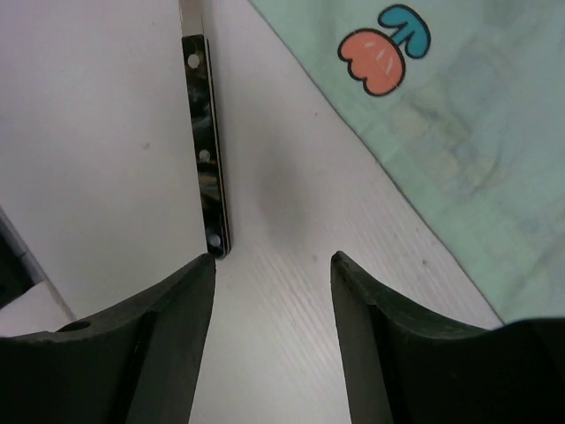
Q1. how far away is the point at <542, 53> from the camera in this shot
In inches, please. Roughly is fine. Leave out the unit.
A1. 6

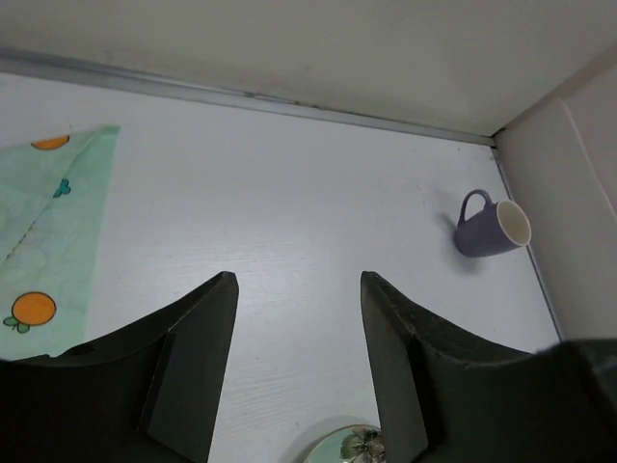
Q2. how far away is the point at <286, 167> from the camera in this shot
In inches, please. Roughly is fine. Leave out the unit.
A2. 22

